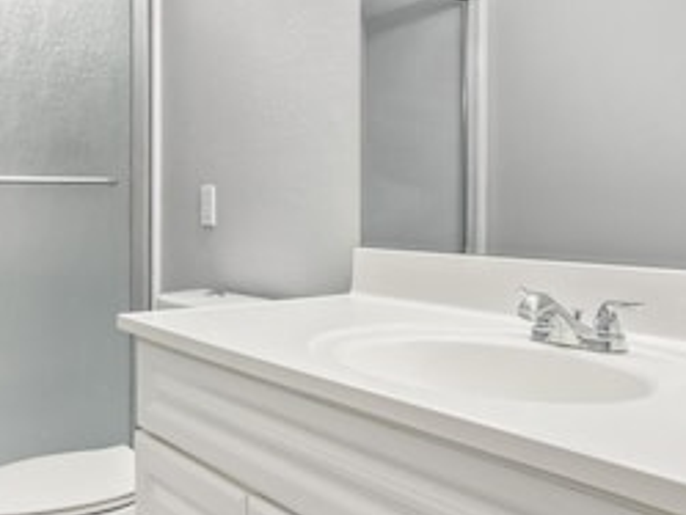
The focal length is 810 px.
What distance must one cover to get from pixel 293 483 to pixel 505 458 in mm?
333

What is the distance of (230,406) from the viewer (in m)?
1.09

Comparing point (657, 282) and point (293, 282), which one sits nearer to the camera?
point (657, 282)

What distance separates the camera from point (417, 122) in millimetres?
1550

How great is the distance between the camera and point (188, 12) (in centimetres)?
215

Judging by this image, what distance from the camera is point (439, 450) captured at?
0.79m

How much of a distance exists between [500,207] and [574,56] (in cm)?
28

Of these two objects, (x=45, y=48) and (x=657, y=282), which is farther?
(x=45, y=48)

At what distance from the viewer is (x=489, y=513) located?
75 cm

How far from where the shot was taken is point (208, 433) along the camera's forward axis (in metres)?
1.13

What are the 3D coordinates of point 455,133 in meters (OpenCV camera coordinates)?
(0.20, -0.23, 1.49)

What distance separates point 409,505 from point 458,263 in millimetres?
687

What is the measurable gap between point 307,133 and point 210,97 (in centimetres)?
44

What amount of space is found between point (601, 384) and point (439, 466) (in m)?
0.37

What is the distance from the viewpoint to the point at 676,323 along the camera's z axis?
3.78 feet

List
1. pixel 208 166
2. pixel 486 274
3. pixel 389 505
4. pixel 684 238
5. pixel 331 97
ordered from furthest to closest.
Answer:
pixel 208 166 → pixel 331 97 → pixel 486 274 → pixel 684 238 → pixel 389 505

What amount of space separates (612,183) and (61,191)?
162 centimetres

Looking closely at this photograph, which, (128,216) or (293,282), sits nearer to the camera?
(293,282)

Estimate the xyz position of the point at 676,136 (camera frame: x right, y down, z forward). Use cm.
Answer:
(47, -18, 118)

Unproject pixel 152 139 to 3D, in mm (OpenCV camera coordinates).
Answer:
(-560, -349, 2309)

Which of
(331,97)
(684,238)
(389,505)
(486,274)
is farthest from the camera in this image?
(331,97)

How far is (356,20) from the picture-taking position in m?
1.63

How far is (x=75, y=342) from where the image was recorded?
238cm
